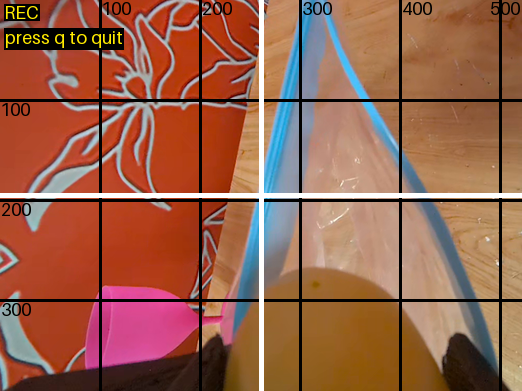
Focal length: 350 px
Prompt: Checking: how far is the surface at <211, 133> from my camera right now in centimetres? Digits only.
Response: 64.3

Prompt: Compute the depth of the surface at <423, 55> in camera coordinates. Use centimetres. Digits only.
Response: 32.2

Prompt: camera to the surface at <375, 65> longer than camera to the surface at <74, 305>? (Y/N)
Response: N

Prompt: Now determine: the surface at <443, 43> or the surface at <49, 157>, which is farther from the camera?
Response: surface at <49, 157>

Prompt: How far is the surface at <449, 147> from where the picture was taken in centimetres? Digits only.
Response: 28.7

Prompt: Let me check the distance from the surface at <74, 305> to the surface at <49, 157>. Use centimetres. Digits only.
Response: 19.4

